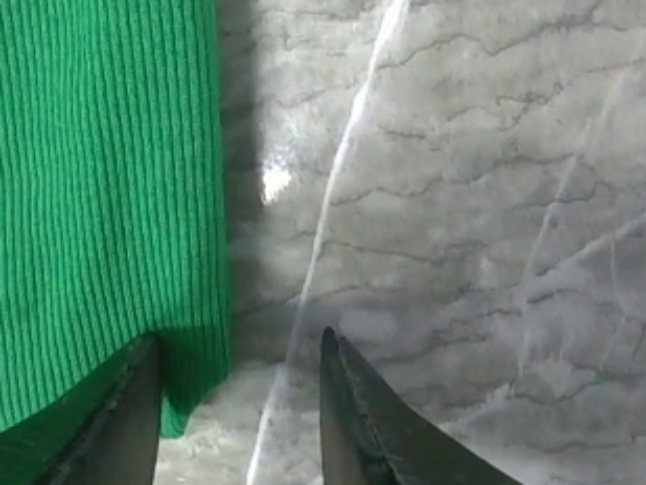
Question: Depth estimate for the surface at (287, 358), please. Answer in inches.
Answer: 6.1 inches

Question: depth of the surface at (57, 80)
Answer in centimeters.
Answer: 13.3 centimeters

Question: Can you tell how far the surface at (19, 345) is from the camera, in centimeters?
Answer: 14.8 centimeters

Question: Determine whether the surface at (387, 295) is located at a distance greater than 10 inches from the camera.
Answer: No

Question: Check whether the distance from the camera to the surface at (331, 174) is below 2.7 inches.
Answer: No

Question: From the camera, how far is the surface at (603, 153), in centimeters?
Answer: 12.5 centimeters

